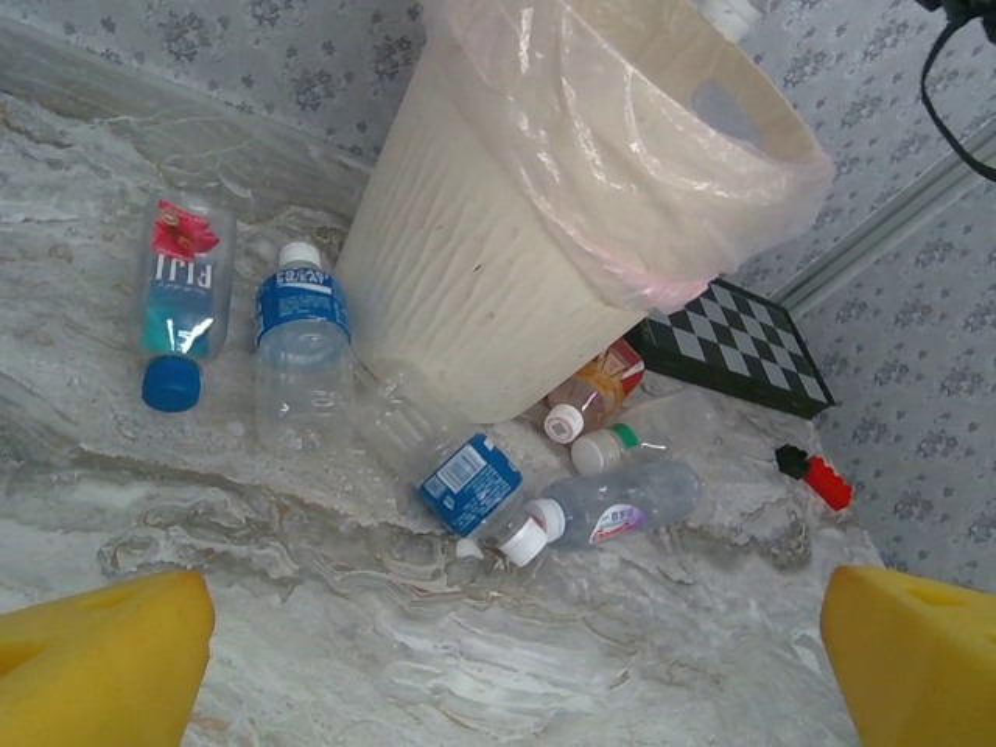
With a horizontal ruler's zero at the left edge of the photo, which has the smaller reading, the orange-red bottle at 589,397 or the blue-labelled bottle at 184,271?
(A) the blue-labelled bottle
(B) the orange-red bottle
A
If the blue-white cap at 171,385 were mistakenly moved to exactly where the orange-red bottle at 589,397 is, would it shift to the right or left?
(A) left
(B) right
B
If the blue-labelled bottle at 184,271 were shoved to the right across the picture, would it head toward the middle or the edge?
(A) the middle
(B) the edge
A
If you swept your gaze across the photo from one side edge to the other, which edge, left or right, should you start from to reach the blue-white cap at 171,385 as early as possible?
(A) right
(B) left
B
If you crop this photo from the top edge downward, is the blue-labelled bottle at 184,271 the last of the two to be cut away, compared with the orange-red bottle at 589,397?
(A) yes
(B) no
B
